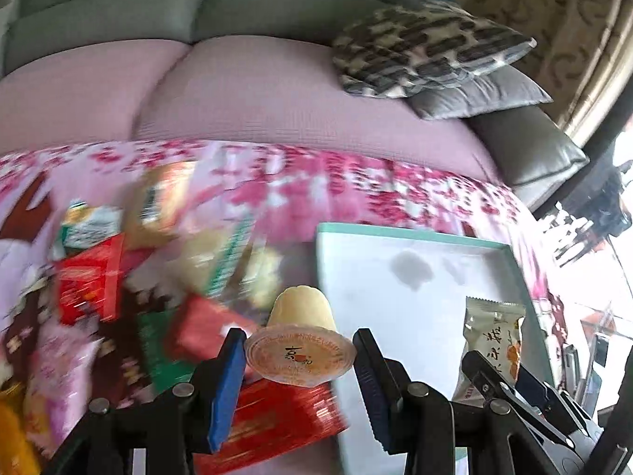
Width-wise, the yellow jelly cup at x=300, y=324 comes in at 1.7 in.
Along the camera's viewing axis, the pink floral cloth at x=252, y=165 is 13.2 in out.
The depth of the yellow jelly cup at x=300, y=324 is 4.3 in.
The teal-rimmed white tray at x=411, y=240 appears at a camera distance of 11.9 in.
